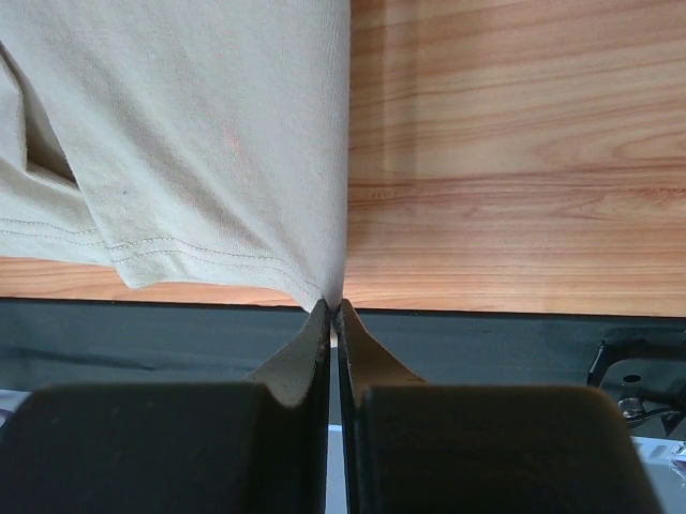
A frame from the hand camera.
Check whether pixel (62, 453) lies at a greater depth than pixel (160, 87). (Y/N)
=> N
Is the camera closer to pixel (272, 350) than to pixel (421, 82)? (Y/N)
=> N
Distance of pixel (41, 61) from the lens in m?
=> 0.123 m
